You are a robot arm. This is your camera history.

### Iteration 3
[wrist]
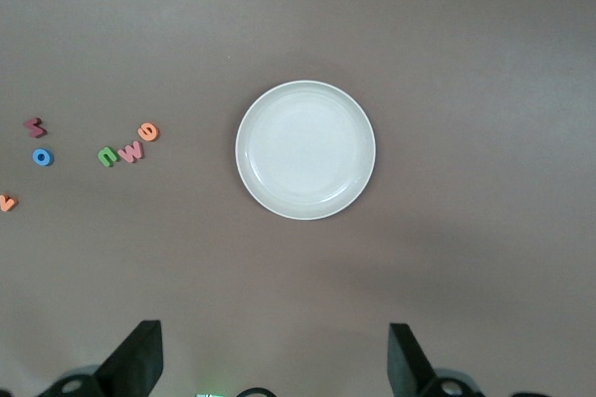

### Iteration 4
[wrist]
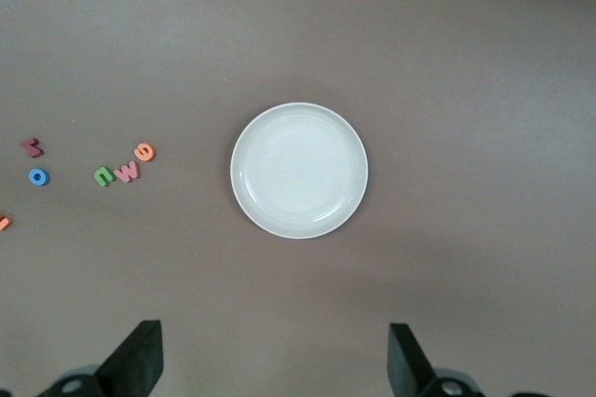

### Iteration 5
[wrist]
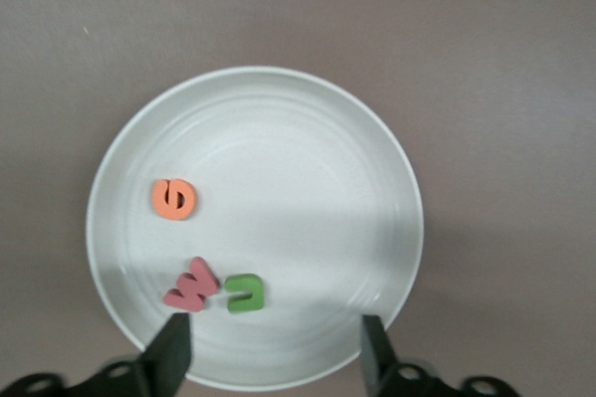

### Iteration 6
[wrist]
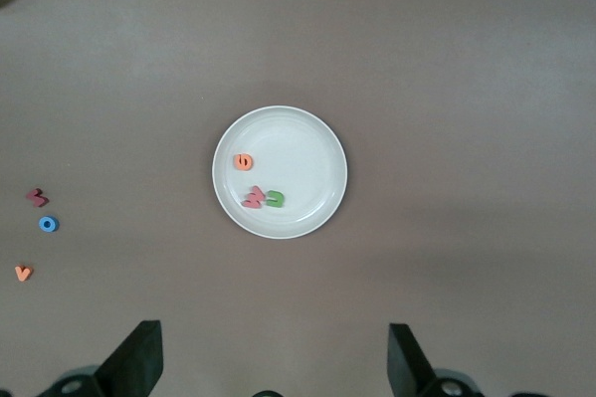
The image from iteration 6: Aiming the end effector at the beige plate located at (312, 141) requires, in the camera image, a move up.
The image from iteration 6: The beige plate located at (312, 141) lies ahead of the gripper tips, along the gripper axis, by 424mm.
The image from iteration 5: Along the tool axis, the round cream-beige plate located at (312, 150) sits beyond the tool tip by 88mm.
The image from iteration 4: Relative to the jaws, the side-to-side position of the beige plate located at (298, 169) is 6mm right.
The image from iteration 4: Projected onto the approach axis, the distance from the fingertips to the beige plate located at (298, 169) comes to 418mm.
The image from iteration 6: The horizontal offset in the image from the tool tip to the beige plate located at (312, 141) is 27mm right.
